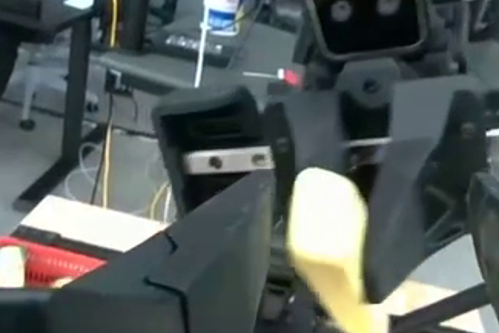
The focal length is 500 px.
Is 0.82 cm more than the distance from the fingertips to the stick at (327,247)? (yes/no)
No.
